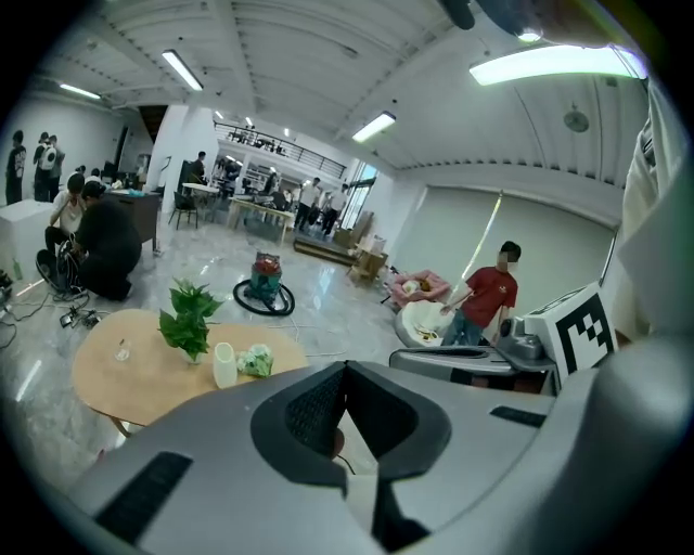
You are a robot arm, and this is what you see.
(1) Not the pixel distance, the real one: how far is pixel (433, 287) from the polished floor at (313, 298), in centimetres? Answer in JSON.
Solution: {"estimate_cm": 188.9}
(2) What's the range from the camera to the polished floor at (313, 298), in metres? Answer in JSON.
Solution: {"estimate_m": 2.135}
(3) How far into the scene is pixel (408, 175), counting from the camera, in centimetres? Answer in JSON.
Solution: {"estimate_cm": 354.3}
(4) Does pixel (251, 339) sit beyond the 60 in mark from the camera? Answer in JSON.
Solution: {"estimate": false}
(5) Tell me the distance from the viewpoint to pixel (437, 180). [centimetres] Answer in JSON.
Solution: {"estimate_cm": 279.5}
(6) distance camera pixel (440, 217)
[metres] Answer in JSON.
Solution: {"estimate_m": 2.887}
